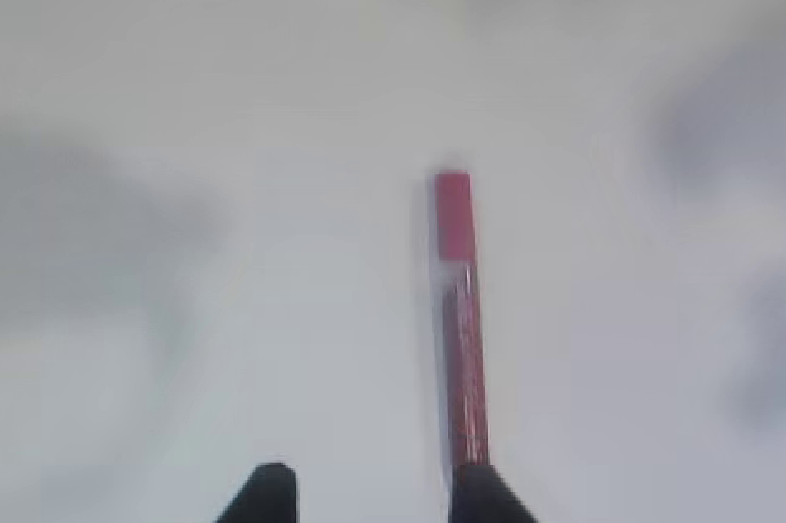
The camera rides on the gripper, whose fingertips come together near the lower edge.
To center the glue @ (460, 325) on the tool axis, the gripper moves 3 cm right and 4 cm down.
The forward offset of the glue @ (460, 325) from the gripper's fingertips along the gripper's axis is 17 cm.
